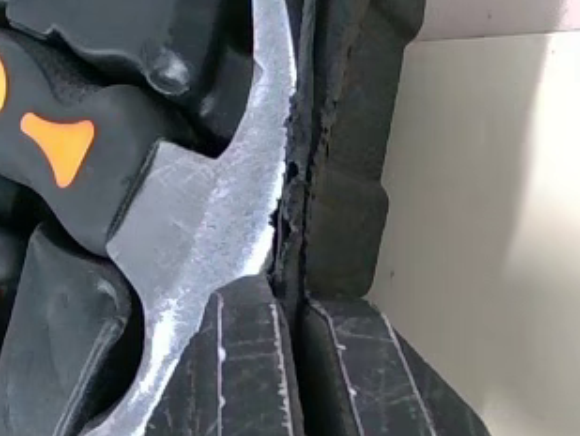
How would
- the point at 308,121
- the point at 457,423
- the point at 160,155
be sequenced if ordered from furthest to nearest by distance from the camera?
the point at 160,155 → the point at 308,121 → the point at 457,423

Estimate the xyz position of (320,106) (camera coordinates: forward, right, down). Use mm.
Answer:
(101, 4, -15)

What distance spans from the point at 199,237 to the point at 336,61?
3.2 centimetres

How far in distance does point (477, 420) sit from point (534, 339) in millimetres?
45

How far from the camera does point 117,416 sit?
0.121 m

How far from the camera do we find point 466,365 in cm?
11.6

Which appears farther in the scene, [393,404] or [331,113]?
[331,113]

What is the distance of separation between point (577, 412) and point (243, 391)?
0.058 m

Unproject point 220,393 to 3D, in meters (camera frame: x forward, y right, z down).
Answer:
(0.069, -0.007, 0.017)

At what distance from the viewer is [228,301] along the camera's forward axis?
3.65 inches

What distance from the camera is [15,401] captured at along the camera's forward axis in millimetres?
136

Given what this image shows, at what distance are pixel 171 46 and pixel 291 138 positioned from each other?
0.042m

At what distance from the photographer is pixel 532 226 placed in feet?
0.381

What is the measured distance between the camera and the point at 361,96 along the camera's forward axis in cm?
10.7

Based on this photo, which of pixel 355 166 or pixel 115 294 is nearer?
pixel 355 166

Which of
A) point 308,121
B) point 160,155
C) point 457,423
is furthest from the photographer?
point 160,155

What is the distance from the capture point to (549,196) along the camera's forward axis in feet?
0.381

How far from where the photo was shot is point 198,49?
0.133 metres

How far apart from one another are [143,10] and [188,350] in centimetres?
7.9

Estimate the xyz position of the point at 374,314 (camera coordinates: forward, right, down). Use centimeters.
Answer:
(9.0, 1.0, 1.2)

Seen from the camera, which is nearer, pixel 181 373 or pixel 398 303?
pixel 181 373

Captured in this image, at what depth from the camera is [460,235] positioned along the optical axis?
0.122m
